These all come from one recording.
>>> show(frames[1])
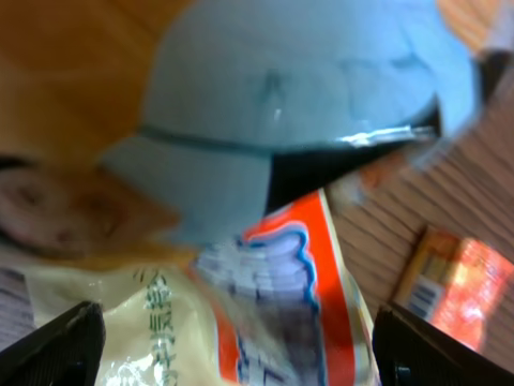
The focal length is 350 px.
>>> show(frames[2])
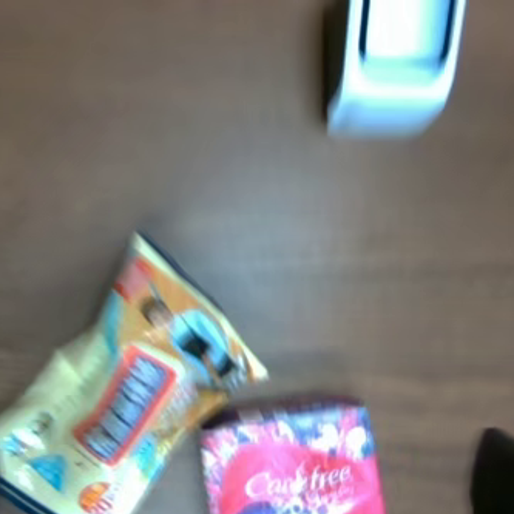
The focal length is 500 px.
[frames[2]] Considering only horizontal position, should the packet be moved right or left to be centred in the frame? right
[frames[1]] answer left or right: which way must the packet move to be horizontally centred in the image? left
